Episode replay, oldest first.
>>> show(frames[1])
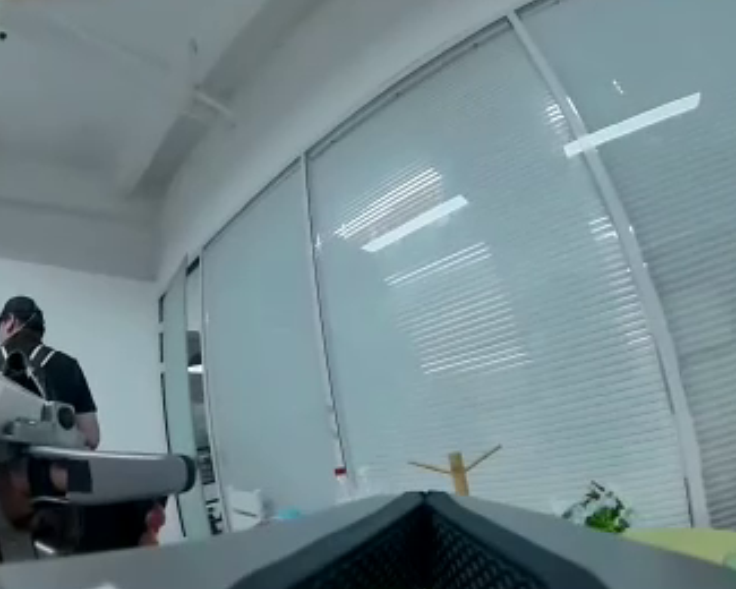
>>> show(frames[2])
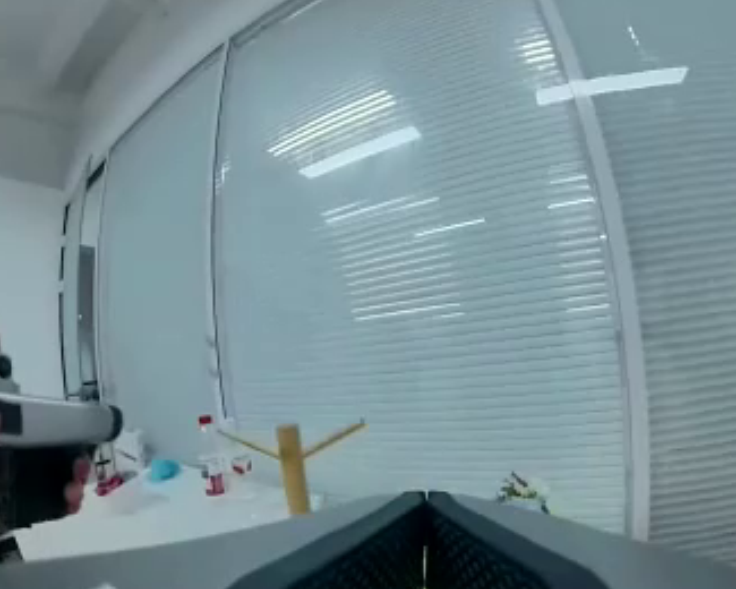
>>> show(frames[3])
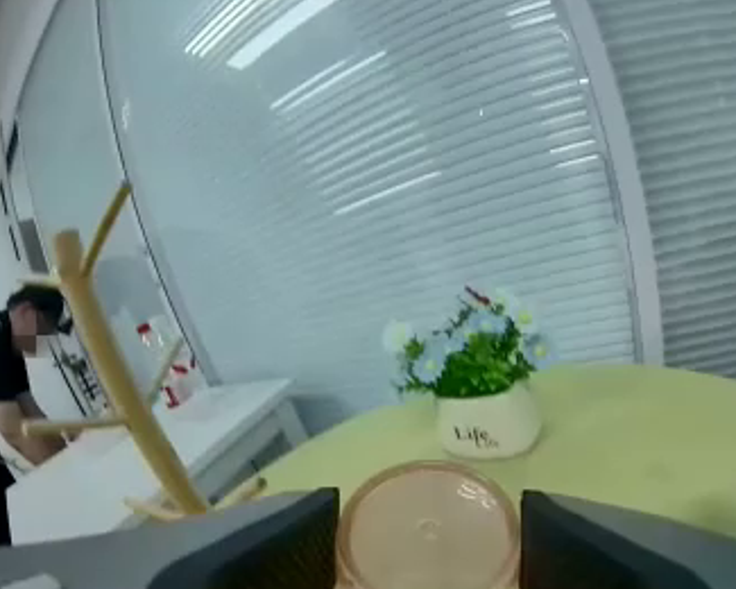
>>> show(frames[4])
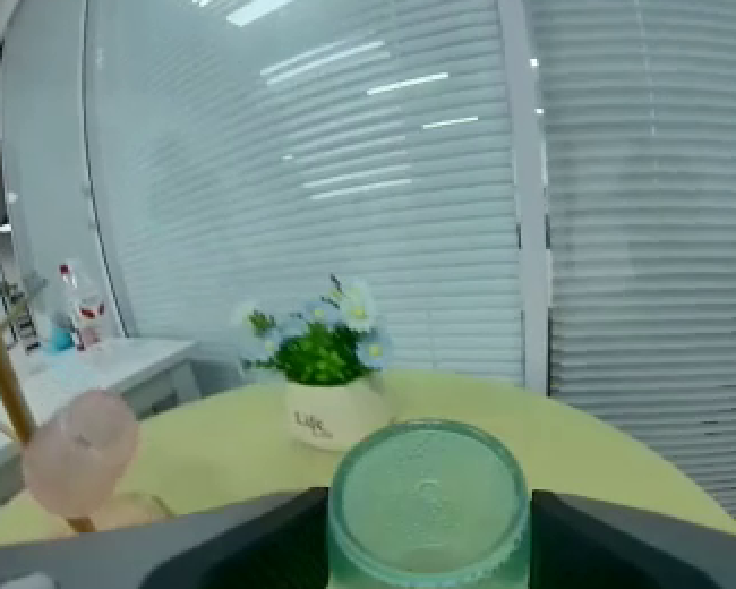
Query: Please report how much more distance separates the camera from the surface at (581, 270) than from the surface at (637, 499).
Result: The depth of the surface at (581, 270) exceeds that of the surface at (637, 499) by 0.216 m.
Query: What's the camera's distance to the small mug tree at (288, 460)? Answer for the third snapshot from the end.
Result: The small mug tree at (288, 460) sits 0.293 m from the camera.
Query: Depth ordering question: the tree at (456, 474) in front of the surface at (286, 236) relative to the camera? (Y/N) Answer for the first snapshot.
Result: Y
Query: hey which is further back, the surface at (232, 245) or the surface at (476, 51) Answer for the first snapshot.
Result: As for the surface at (232, 245) and the surface at (476, 51), the farther away is the surface at (232, 245).
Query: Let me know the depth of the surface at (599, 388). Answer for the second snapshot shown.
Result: The z-distance from the camera to the surface at (599, 388) is 0.526 m.
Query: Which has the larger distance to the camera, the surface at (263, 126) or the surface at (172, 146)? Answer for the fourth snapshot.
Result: Of the surface at (263, 126) and the surface at (172, 146), the camera is farther from the surface at (172, 146).
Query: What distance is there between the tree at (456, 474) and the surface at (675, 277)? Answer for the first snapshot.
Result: From the tree at (456, 474) to the surface at (675, 277) it is 0.679 m.
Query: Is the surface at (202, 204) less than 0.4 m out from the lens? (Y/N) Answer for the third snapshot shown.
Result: N
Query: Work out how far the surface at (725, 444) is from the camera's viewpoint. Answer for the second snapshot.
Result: In camera coordinates, the surface at (725, 444) has a depth of 0.372 m.
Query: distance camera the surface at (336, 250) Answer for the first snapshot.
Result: Along the camera's viewing axis, the surface at (336, 250) is 1.388 m out.
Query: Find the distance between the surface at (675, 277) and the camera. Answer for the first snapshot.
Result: From where the picture was taken, the surface at (675, 277) is about 0.595 m away.
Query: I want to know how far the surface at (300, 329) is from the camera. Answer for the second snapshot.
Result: Along the camera's viewing axis, the surface at (300, 329) is 0.899 m out.
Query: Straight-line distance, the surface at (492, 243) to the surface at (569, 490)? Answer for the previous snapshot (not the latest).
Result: From the surface at (492, 243) to the surface at (569, 490) it is 0.374 m.
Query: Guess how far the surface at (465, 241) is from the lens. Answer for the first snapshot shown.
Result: The z-distance from the camera to the surface at (465, 241) is 1.012 m.
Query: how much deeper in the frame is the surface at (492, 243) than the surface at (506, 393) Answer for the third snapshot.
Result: The difference in camera distance, the surface at (492, 243) minus the surface at (506, 393), is 0.190 m.
